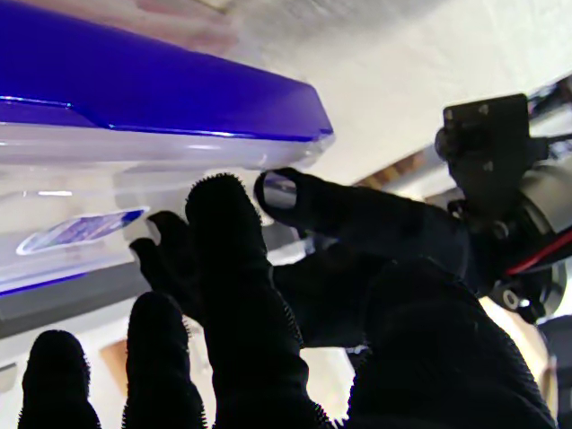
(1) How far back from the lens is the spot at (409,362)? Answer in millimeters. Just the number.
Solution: 75
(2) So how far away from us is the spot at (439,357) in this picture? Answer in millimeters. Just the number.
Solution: 75
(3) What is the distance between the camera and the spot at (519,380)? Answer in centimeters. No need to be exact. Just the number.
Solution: 7
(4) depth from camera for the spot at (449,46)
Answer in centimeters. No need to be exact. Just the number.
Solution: 42
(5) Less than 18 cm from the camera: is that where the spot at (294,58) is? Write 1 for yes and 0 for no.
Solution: 0
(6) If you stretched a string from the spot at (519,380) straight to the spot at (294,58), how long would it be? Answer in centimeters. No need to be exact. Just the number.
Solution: 26
